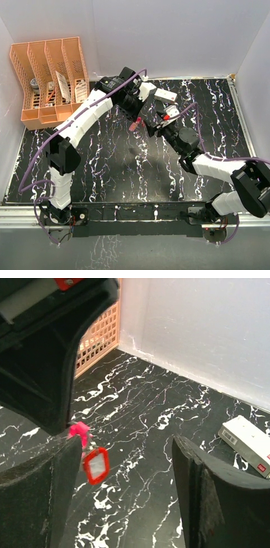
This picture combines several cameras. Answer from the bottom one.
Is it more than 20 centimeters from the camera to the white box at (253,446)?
Yes.
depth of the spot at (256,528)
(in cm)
Around 5.4 centimeters.
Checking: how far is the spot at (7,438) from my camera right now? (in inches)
Around 15.6 inches.
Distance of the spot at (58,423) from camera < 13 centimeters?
No.
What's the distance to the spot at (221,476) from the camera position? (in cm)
Around 7.5 centimeters.
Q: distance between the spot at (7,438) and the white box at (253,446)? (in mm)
Around 436 millimeters.
